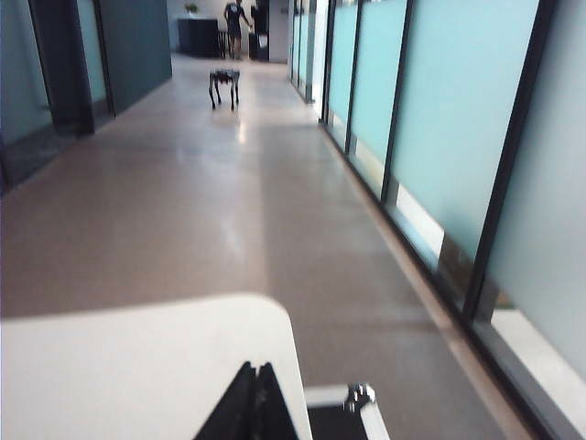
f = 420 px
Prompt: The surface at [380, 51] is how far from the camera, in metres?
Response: 2.53m

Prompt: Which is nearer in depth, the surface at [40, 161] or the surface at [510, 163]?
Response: The surface at [510, 163]

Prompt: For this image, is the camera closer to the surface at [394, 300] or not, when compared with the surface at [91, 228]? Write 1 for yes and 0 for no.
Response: 1

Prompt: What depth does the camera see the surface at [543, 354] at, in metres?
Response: 1.38m

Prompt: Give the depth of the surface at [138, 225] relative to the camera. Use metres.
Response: 2.22m

